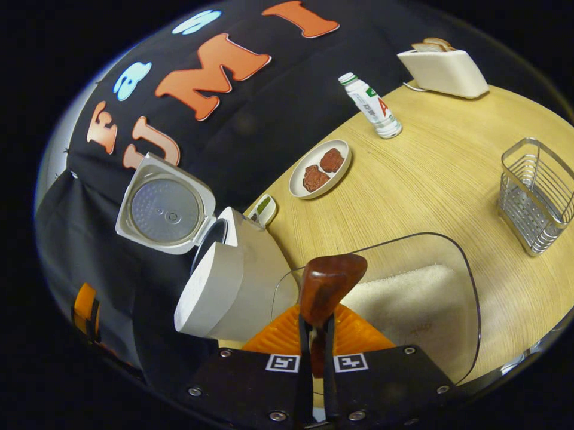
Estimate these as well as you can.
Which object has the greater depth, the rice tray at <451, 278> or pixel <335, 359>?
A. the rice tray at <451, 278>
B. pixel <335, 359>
A
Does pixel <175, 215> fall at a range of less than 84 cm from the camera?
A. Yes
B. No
A
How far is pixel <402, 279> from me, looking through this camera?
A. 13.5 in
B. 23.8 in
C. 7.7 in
C
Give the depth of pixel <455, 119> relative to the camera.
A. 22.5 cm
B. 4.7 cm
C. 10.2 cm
A
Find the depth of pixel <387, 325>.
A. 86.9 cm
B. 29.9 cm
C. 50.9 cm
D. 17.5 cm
D
